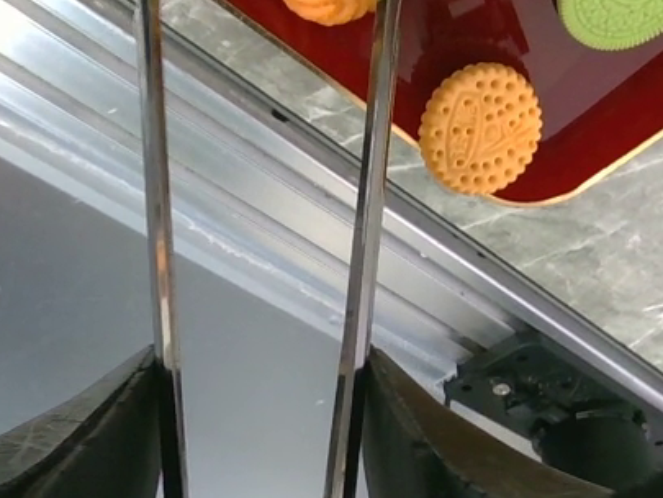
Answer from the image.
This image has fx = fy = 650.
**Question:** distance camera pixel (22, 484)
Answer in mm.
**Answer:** 69 millimeters

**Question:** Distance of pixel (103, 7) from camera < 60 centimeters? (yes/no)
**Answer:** yes

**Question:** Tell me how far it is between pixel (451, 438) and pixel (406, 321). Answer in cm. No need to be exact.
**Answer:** 27 centimeters

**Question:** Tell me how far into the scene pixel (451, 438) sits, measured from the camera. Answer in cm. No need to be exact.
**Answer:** 9 centimeters

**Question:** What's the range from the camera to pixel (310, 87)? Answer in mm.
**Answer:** 259 millimeters

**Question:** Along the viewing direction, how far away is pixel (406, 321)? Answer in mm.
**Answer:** 359 millimeters

